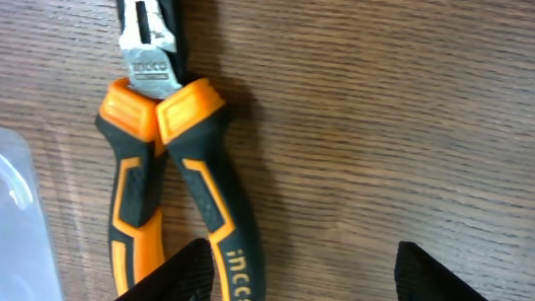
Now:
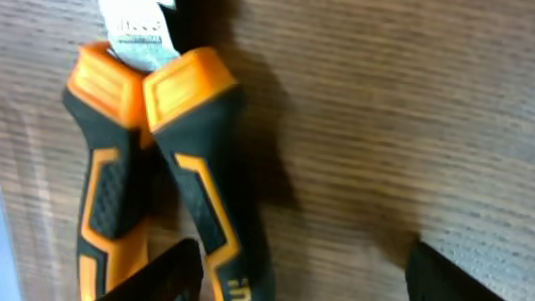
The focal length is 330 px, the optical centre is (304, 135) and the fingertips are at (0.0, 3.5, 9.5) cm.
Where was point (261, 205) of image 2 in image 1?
[249, 194]
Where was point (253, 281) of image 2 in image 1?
[247, 252]
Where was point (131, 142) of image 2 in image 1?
[149, 152]
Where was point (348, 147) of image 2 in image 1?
[313, 145]
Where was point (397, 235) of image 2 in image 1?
[357, 212]
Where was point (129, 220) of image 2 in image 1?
[148, 212]
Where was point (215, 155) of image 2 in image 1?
[212, 158]
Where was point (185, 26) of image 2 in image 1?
[183, 63]
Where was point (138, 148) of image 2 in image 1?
[153, 156]
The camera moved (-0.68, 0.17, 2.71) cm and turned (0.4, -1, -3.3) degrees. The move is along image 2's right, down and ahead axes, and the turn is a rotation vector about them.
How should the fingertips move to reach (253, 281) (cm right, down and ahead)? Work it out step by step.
Match in image 1: (247, 252)
Lens distortion: small
With the camera's turn undone = (247, 252) rotated by (-0.4, 1, 3.3) degrees = (246, 251)
Disparity in y = 251 − 281 = -30 px
Pixels from centre = 251 − 135 = 116 px
Depth = (focal length × move down − pixels from centre × move ahead) / disparity = (330 × 0.17 − 116 × 2.71) / (-30) = (56.1 − 314.36) / (-30) = -258.26 / (-30) = 8.6 cm
Right of the camera = (x − centre x) × depth / focal length = (253 − 304) × 8.6 / 330 = -1.3 cm
Down from the camera = (y − centre y) × depth / focal length = (281 − 135) × 8.6 / 330 = 3.8 cm
From the fingertips = (right, down, depth) − fingertips = (-1.3, 3.8, 8.6) − (0.0, 3.5, 9.5) = (-1.3, 0.3, -0.9) cm
Between the fingers? yes
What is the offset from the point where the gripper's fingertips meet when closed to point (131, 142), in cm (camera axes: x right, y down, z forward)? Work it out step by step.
Match in image 1: (149, 152)
Lens distortion: small
With the camera's turn undone = (149, 152) rotated by (-0.4, 1, 3.3) degrees = (155, 145)
Disparity in x = 155 − 131 = 24 px
Pixels from centre = 155 − 304 = -149 px
Depth = (focal length × move right − pixels from centre × move ahead) / disparity = (330 × (-0.68) − (-149) × 2.71) / 24 = (-224.4 − (-403.79)) / 24 = 179.39 / 24 = 7.5 cm
Right of the camera = (x − centre x) × depth / focal length = (131 − 304) × 7.5 / 330 = -3.9 cm
Down from the camera = (y − centre y) × depth / focal length = (142 − 135) × 7.5 / 330 = 0.2 cm
From the fingertips = (right, down, depth) − fingertips = (-3.9, 0.2, 7.5) − (0.0, 3.5, 9.5) = (-3.9, -3.3, -2.0) cm
Between the fingers? no
